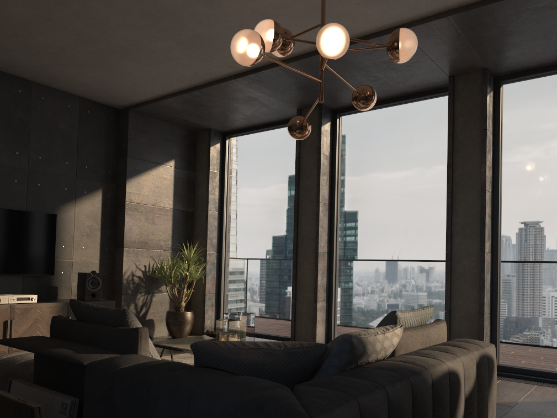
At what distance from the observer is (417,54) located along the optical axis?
468 centimetres

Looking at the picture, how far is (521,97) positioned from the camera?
4972 mm

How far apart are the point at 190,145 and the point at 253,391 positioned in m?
6.17

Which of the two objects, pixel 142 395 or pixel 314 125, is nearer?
pixel 142 395

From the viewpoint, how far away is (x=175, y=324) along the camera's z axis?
20.7ft

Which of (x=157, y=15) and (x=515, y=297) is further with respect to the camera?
(x=515, y=297)

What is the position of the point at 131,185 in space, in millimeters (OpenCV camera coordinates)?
(-1937, -300, 6463)

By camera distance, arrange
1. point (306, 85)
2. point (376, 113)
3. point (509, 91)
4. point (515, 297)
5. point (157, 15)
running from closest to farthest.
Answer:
point (157, 15) < point (515, 297) < point (509, 91) < point (306, 85) < point (376, 113)

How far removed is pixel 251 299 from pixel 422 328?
4364 millimetres

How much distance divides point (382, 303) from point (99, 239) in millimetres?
3639

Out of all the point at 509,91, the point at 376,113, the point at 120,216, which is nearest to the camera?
the point at 509,91

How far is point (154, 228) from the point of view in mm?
6716

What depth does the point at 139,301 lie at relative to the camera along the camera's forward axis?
6.43m

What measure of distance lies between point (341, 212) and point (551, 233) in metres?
2.32

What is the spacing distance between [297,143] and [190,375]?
483cm

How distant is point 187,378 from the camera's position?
1.63 metres

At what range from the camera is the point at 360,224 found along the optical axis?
5.88m

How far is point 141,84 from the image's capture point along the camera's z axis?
576cm

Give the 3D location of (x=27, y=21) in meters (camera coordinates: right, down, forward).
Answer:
(-2.17, -1.61, 4.39)

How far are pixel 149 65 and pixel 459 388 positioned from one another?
440 cm

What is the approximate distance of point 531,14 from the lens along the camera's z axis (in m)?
3.94

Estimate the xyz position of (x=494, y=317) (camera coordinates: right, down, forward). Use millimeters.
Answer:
(2158, 1080, 4794)
